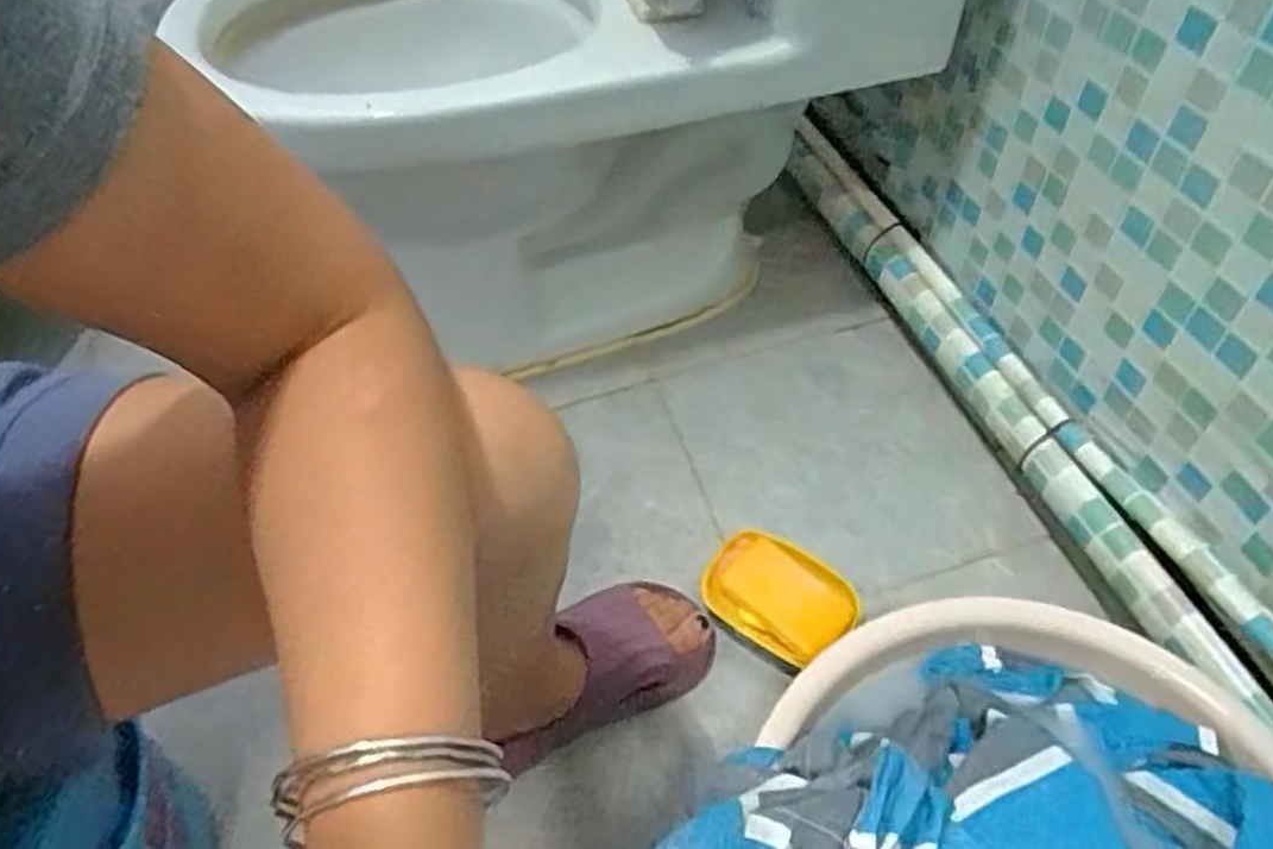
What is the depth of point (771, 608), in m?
0.737
